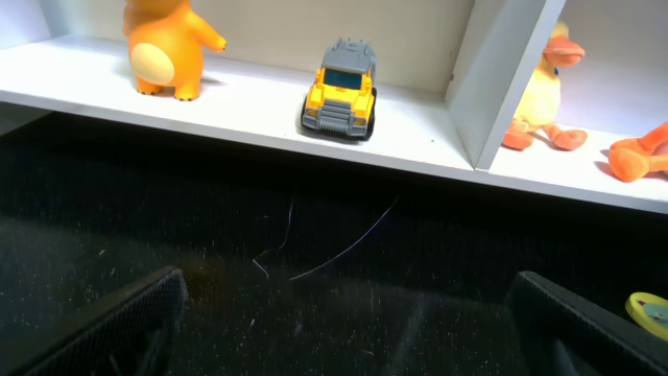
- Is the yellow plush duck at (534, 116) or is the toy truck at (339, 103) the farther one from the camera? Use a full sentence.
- Of the two, the yellow plush duck at (534, 116) and the toy truck at (339, 103), the farther is the yellow plush duck.
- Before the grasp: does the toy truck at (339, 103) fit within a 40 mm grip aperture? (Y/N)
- N.
